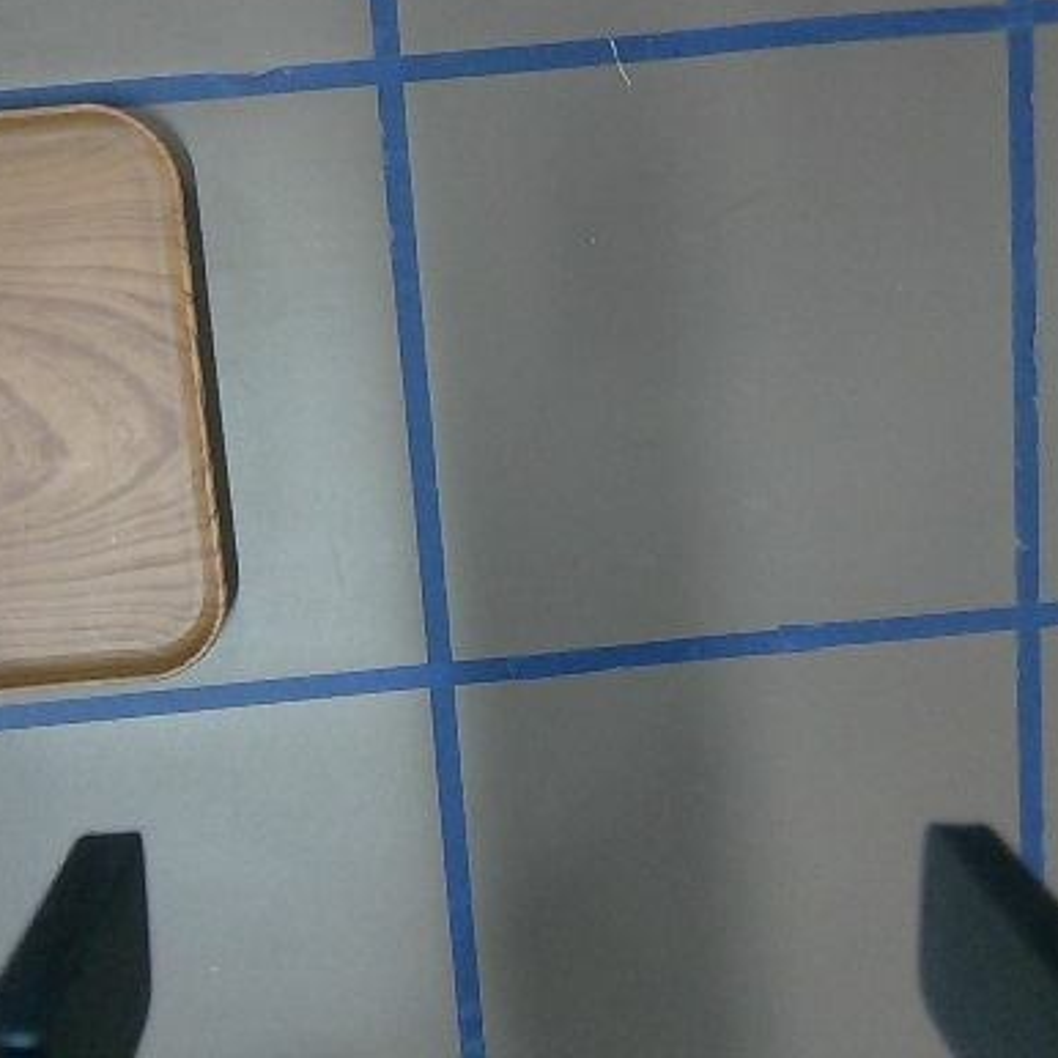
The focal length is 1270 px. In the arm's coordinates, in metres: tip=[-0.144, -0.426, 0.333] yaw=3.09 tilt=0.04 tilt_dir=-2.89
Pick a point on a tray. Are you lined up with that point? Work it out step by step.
Tray: at (64, 374)
Going straight down, the gripper lands at: (432, 462)
Offset right in the image ≈ -0.142 m
Offset up in the image ≈ 0.040 m
Image right, in the arm's axes = (cos(yaw), sin(yaw)) = (cos(3.09), sin(3.09)) = (-0.999, 0.052)
Image up, in the arm's axes = (-sin(yaw), cos(yaw)) = (-0.052, -0.999)
Move = offset right · image right + offset up · image up = -0.142 · (-0.999, 0.052) + 0.040 · (-0.052, -0.999) = (0.140, -0.047) m
Target = tip + move = (-0.144, -0.426) + (0.140, -0.047) = (-0.004, -0.473) m
Distance to move = √(0.140² + (-0.047)²) = 0.148 m
Lined up (within 0.02 m)? 0.148 ≥ 0.02, so no
